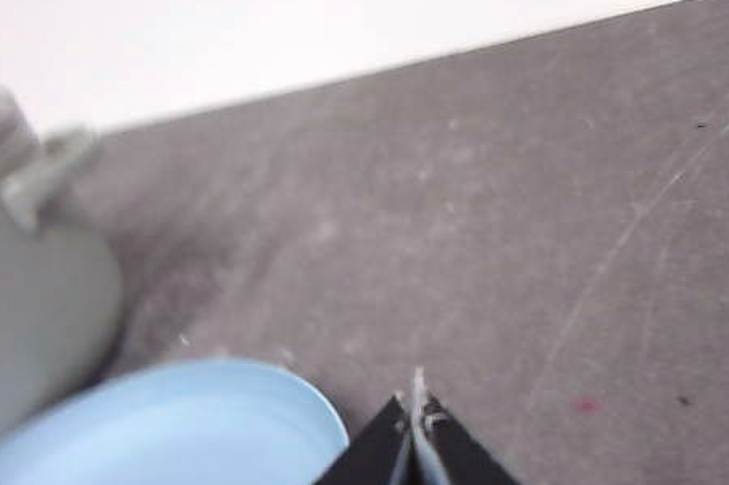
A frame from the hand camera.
The plate located at <173, 458> relative to the end effector axis, up/down, as seen from the wrist camera?
=> 123 mm down.
Where is the plate located at <173, 458> left-right relative to the gripper fingers, and how far?
=> 107 mm to the left.
How far forward is the plate located at <173, 458>, measured from the fingertips along where the gripper points?
=> 157 mm.
